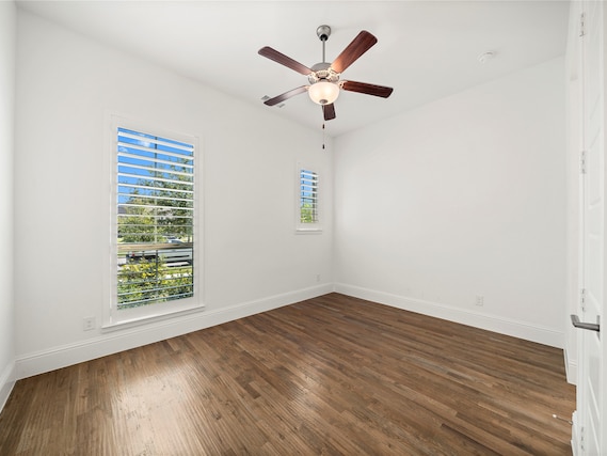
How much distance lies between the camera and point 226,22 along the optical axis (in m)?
2.39

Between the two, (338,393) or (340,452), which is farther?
(338,393)

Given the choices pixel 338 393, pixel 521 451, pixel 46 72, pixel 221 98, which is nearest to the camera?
pixel 521 451

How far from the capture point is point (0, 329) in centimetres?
199

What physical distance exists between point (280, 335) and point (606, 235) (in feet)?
9.76

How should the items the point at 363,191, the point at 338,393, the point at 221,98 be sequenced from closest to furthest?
the point at 338,393 → the point at 221,98 → the point at 363,191

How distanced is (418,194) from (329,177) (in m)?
1.84

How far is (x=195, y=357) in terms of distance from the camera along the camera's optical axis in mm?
2650

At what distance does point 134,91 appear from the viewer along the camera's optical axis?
2.90 meters

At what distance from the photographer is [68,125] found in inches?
99.8

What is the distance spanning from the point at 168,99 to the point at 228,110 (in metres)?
0.78

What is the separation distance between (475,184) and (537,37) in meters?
1.55

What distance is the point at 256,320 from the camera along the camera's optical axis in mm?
3642

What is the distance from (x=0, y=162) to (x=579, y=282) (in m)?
3.81

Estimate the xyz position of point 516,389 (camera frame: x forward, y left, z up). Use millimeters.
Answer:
(1997, -1711, -1287)

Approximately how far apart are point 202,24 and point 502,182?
369 centimetres

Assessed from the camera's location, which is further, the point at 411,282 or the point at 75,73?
the point at 411,282

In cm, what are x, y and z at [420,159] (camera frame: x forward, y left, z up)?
(386, -179, 104)

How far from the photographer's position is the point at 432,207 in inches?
147

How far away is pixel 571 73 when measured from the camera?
211 cm

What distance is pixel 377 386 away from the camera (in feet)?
6.87

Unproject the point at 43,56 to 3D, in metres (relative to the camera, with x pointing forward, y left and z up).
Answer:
(2.43, 2.33, 1.54)
